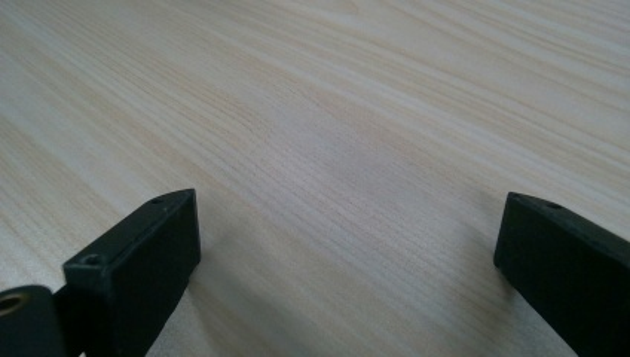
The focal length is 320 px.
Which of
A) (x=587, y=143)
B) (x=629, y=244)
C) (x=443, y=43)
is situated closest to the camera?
(x=629, y=244)

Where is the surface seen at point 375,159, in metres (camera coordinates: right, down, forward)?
(0.022, -0.006, 0.115)

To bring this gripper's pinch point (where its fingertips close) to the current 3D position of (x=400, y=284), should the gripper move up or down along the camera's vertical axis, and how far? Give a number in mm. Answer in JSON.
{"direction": "down", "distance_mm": 25}

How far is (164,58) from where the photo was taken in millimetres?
139

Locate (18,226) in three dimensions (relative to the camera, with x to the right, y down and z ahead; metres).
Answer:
(-0.096, 0.016, 0.104)

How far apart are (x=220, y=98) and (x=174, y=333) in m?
0.084

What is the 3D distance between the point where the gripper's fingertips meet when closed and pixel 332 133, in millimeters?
25

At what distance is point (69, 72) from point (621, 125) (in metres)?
0.222

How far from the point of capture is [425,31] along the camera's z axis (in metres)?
0.146

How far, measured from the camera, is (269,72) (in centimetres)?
13.5

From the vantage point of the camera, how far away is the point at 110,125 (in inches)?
4.82

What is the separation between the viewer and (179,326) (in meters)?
0.090

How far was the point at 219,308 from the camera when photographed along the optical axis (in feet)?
0.304

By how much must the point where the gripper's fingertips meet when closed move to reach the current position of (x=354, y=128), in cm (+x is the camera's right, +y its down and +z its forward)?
(0.6, -2.5, 0.9)

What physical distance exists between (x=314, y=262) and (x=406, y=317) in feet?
0.100

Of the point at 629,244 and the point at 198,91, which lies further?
the point at 198,91

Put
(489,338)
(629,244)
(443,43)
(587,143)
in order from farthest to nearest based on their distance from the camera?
(443,43), (587,143), (489,338), (629,244)

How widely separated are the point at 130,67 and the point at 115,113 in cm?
2.4

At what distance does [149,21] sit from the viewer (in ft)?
0.491

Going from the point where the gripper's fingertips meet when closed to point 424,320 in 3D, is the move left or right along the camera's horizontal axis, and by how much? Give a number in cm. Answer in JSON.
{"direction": "right", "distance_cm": 2.2}

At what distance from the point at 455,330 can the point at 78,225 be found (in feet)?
0.394

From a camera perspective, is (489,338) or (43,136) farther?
(43,136)

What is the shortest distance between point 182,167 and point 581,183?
0.139 meters

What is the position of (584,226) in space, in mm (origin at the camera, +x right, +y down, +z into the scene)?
(53, 10, 63)

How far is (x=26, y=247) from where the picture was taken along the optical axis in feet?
0.331

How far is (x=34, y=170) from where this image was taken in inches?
4.48

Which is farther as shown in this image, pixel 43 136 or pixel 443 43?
pixel 443 43
